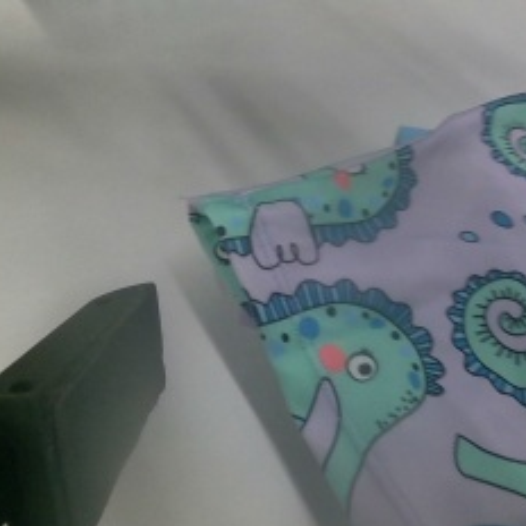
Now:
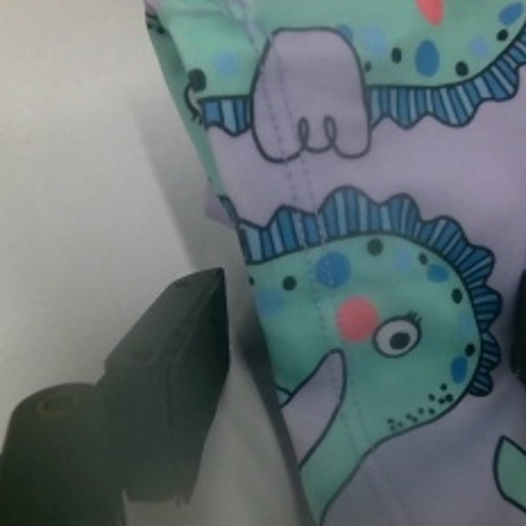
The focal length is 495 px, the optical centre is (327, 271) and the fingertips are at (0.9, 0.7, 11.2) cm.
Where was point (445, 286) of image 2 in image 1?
[384, 330]
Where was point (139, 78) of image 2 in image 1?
[173, 252]
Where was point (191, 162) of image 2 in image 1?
[218, 296]
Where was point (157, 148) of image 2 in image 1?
[193, 297]
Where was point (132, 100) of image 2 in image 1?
[170, 265]
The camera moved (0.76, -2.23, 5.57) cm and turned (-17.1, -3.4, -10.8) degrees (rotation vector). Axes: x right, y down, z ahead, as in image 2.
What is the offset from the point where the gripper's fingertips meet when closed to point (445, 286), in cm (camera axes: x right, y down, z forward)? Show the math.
In image 1: (384, 330)
Lens distortion: small
Without the rotation = (384, 330) rotated by (17.1, 3.4, 10.8) degrees = (416, 194)
Shift in y = 194 − 286 = -92 px
Pixels from centre = 194 − 271 = -77 px
Depth = (focal length × move down − pixels from centre × move ahead) / shift = (495 × (-2.23) − (-77) × 5.57) / (-92) = (-1103.85 − (-428.89)) / (-92) = -674.96 / (-92) = 7.3 cm
Right of the camera = (x − centre x) × depth / focal length = (445 − 327) × 7.3 / 495 = 1.7 cm
Down from the camera = (y − centre y) × depth / focal length = (286 − 271) × 7.3 / 495 = 0.2 cm
Offset = (right, down, depth) − fingertips = (1.7, 0.2, 7.3) − (0.9, 0.7, 11.2) = (0.8, -0.5, -3.9) cm
Would closing now pinch that exact spot? maybe
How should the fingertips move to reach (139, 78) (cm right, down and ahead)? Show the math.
In image 1: (173, 252)
Lens distortion: small
Without the rotation = (173, 252) rotated by (17.1, 3.4, 10.8) degrees = (217, 72)
Shift in x = 217 − 139 = 78 px
Pixels from centre = 217 − 327 = -110 px
Depth = (focal length × move right − pixels from centre × move ahead) / shift = (495 × 0.76 − (-110) × 5.57) / 78 = (376.2 − (-612.7)) / 78 = 988.9 / 78 = 12.7 cm
Right of the camera = (x − centre x) × depth / focal length = (139 − 327) × 12.7 / 495 = -4.8 cm
Down from the camera = (y − centre y) × depth / focal length = (78 − 271) × 12.7 / 495 = -5.0 cm
Offset = (right, down, depth) − fingertips = (-4.8, -5.0, 12.7) − (0.9, 0.7, 11.2) = (-5.7, -5.7, 1.5) cm
Would closing now pinch that exact spot? no
